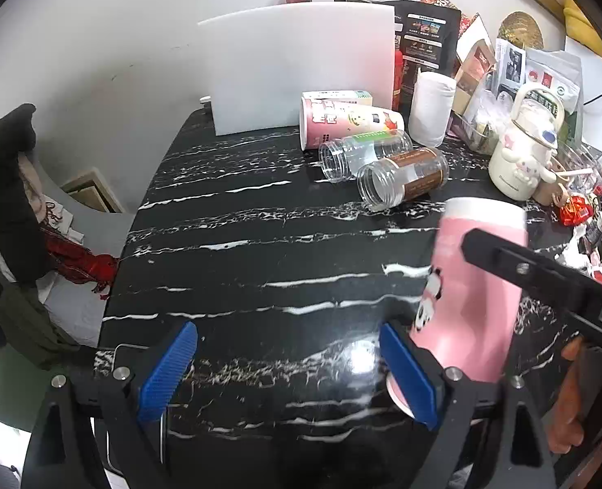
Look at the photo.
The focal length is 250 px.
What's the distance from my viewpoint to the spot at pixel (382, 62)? Roughly 34.8 cm.
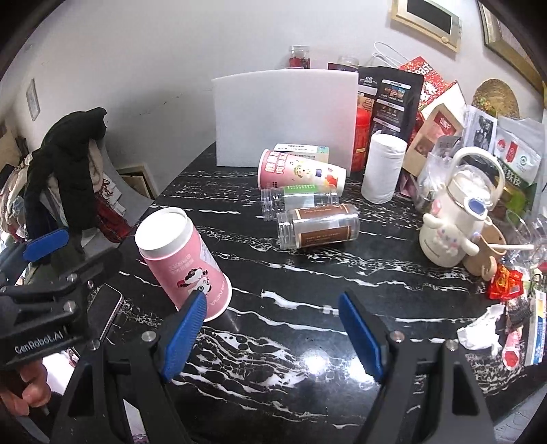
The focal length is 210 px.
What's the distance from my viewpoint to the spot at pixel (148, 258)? Roughly 17.5 cm.
